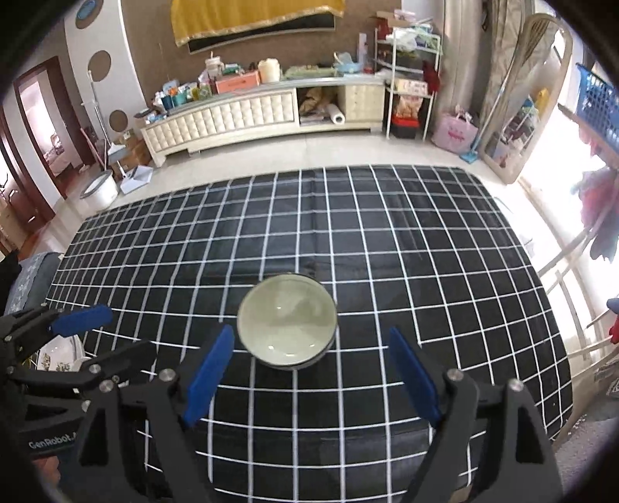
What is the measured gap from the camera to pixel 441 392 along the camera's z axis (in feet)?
0.206

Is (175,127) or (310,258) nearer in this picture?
(310,258)

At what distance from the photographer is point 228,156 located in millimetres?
1412

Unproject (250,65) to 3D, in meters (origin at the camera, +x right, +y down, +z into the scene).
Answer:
(-0.426, -1.396, 1.204)

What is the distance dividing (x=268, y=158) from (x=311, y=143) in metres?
0.309

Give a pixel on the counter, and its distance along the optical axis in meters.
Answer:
[444,247], 0.339 meters

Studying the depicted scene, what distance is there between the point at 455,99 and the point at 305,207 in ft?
5.340

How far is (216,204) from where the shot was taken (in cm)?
43.7

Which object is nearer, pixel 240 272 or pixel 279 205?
pixel 240 272

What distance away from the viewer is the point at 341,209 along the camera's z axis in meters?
0.399

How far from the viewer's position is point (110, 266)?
367mm

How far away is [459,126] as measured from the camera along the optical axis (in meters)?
1.168

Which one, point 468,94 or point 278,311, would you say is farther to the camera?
point 468,94

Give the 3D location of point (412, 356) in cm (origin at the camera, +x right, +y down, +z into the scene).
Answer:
(4.1, 3.8, 8.4)

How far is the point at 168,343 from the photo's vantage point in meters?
0.277

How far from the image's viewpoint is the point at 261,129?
1.397m

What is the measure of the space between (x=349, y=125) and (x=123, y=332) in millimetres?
1677

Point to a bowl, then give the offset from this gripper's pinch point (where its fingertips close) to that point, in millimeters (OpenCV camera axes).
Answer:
[286,320], offset (-30, 33, 151)

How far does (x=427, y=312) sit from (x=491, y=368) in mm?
128
